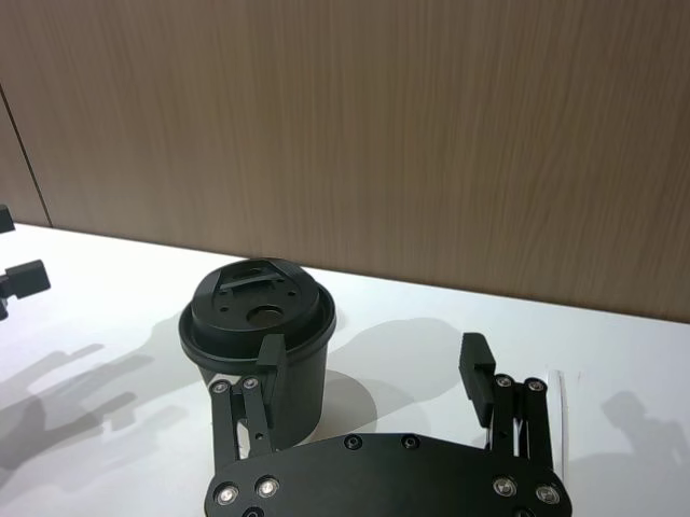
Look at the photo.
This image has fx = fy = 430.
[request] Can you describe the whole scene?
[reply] A black lidded cup stands on a white surface in front of a brown wood-grain panel. An open black gripper reaches in from the bottom, with its left finger in front of the cup, and a thin pale strip lies near its right finger. Part of another dark object shows at the left edge, and shadows fall across the surface.
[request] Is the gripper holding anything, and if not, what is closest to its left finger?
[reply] Not holding anything; a black cup
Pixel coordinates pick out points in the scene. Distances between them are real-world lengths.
[request] What's the straight distance from the point at 632,50 over to the point at 439,452?
[reply] roughly 33 cm
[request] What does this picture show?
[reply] A black two-fingered gripper is open over a white surface, with a black lidded cup by its left finger.
